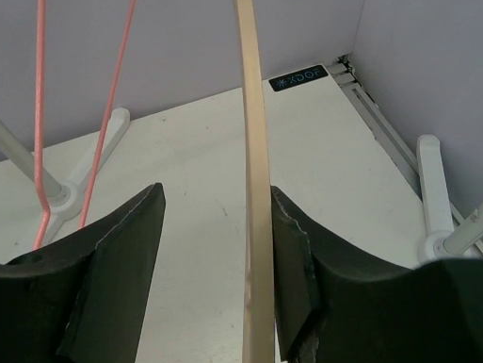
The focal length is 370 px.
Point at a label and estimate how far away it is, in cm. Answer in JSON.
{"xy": [313, 73], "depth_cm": 70.7}
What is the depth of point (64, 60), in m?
0.547
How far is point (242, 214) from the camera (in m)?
0.556
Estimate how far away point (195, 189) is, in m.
0.586
